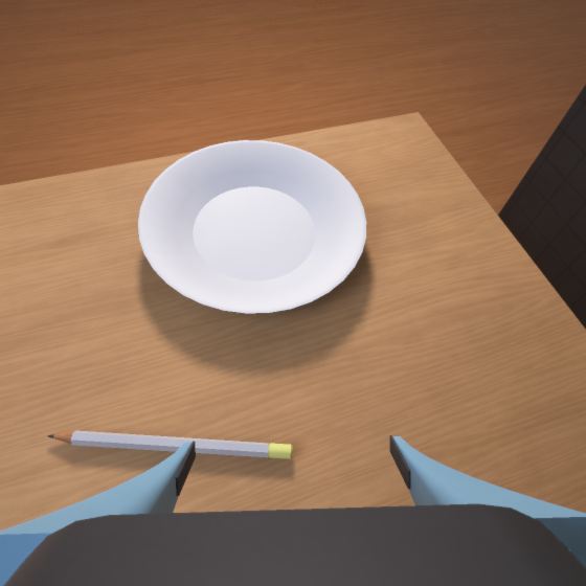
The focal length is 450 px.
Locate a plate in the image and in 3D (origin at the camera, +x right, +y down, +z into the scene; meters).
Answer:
(252, 226), at (-0.030, -0.050, 0.334)

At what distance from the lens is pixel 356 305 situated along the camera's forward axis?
0.308 m

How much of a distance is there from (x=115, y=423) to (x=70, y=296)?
95 mm

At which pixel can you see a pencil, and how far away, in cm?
(175, 443), 24.4 cm

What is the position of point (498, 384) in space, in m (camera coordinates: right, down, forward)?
(0.131, 0.058, 0.284)

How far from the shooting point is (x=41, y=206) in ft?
1.100

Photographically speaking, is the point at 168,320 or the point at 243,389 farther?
the point at 168,320

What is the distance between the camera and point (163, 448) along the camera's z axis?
0.244m

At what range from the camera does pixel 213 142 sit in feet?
4.726

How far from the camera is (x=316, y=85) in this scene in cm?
164.8

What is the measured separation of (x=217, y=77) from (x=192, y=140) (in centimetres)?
35.3

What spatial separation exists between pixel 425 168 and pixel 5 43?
190.8 cm

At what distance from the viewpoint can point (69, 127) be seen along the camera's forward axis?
1.432 meters

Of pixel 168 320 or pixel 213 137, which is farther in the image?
pixel 213 137

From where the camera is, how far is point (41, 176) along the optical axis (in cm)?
131.0

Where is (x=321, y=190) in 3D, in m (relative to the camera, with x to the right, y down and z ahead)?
(0.022, -0.079, 0.347)

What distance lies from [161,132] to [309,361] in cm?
136.7

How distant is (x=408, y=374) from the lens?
28.4cm

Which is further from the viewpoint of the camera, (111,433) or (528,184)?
(528,184)
